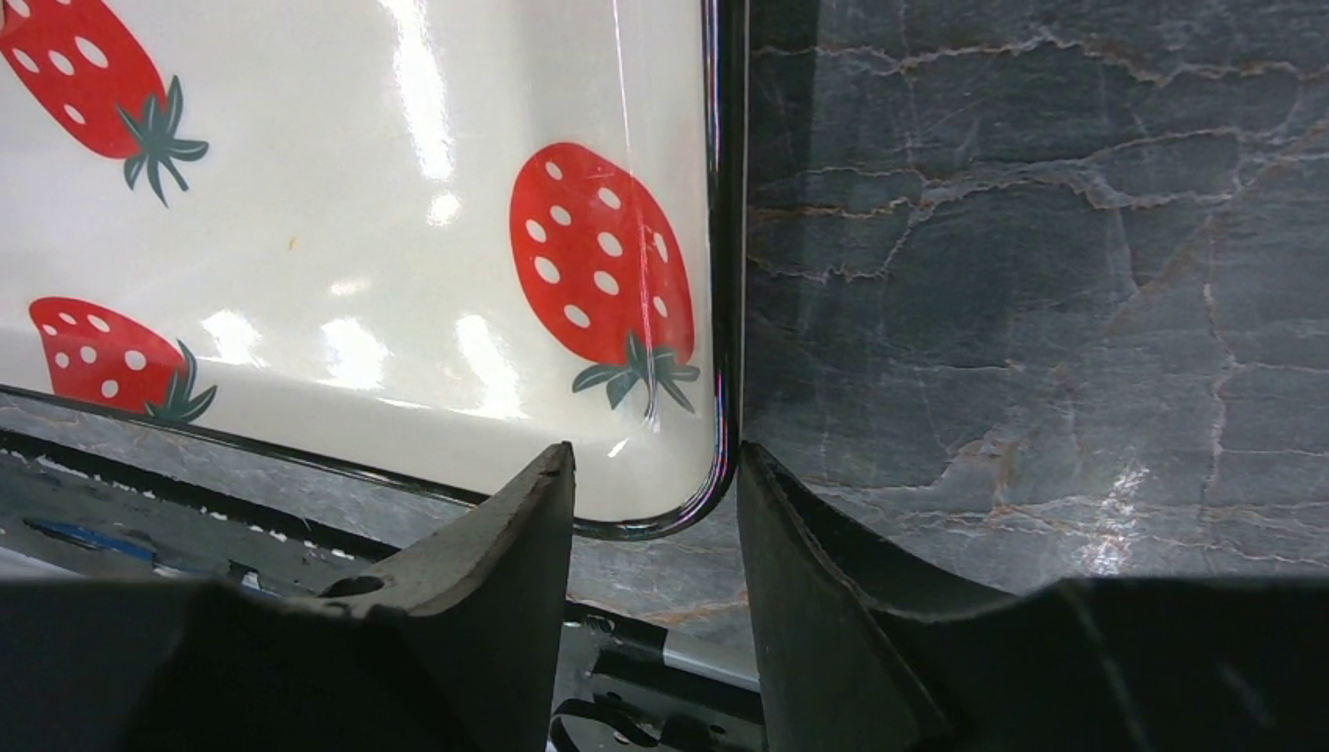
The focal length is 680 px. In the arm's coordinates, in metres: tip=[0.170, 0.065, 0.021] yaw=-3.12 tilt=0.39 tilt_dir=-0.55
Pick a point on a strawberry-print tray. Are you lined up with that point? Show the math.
Strawberry-print tray: at (372, 212)
Where the gripper would land: (669, 428)
Offset right in the image ≈ -0.072 m
Offset up in the image ≈ 0.042 m
Image right, in the arm's axes = (cos(yaw), sin(yaw)) = (cos(-3.12), sin(-3.12)) = (-1.000, -0.022)
Image up, in the arm's axes = (-sin(yaw), cos(yaw)) = (0.022, -1.000)
Move = offset right · image right + offset up · image up = -0.072 · (-1.000, -0.022) + 0.042 · (0.022, -1.000) = (0.073, -0.040) m
New position = tip + move = (0.170, 0.065) + (0.073, -0.040) = (0.243, 0.025) m
Length of the move = √(0.073² + (-0.040)²) = 0.083 m
Lined up (within 0.02 m)? 0.083 ≥ 0.02, so no
